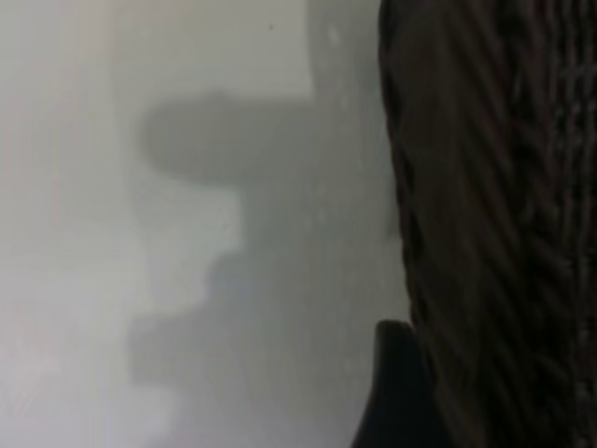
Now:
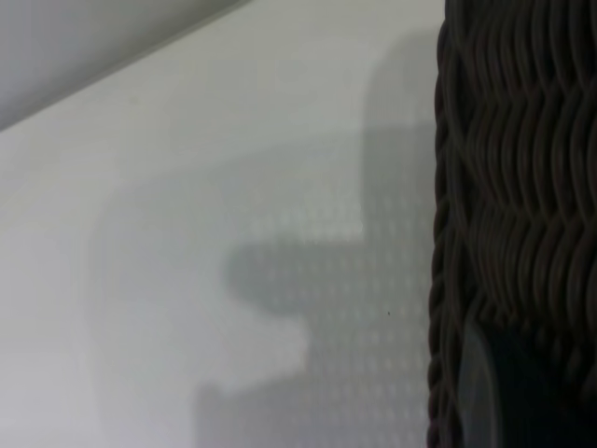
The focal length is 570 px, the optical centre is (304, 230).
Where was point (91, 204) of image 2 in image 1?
out of view
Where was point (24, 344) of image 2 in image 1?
out of view
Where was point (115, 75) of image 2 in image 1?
out of view
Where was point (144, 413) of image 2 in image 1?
out of view
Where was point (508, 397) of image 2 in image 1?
on the gripper
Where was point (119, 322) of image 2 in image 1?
out of view
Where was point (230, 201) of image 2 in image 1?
out of view
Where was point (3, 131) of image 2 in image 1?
out of view
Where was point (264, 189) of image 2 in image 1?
out of view
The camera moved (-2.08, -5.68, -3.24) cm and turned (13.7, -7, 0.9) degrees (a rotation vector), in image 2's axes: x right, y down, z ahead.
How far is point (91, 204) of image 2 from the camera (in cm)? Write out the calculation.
Match in image 1: out of view, so can't triangulate
Depth by eye ≈ 26.1 cm
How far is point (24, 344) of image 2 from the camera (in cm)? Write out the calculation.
Match in image 1: out of view, so can't triangulate
Depth by eye ≈ 25.4 cm
